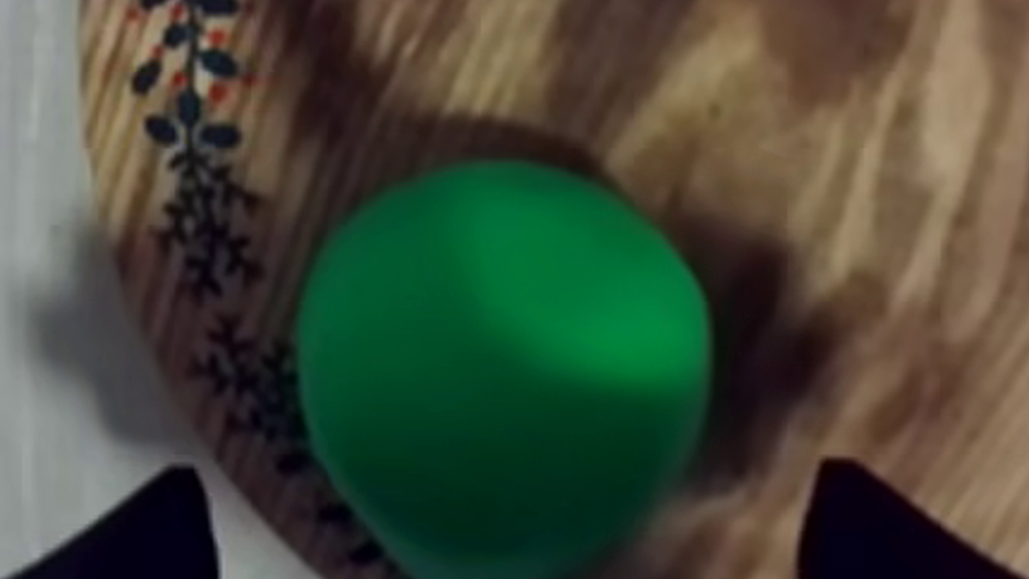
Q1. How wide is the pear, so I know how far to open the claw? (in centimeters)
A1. 6.3

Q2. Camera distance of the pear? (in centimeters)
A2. 12.8

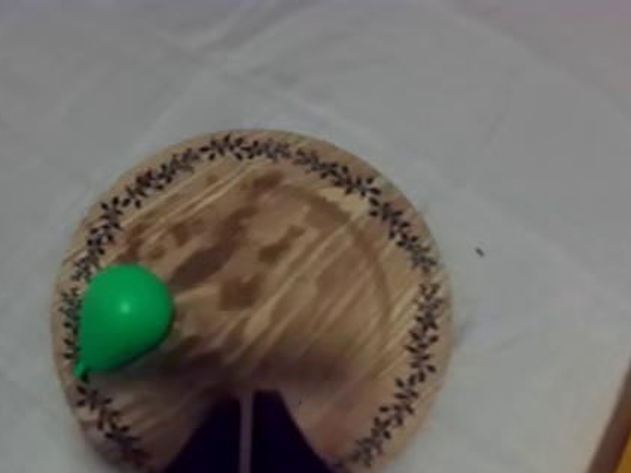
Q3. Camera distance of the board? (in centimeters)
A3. 45.1

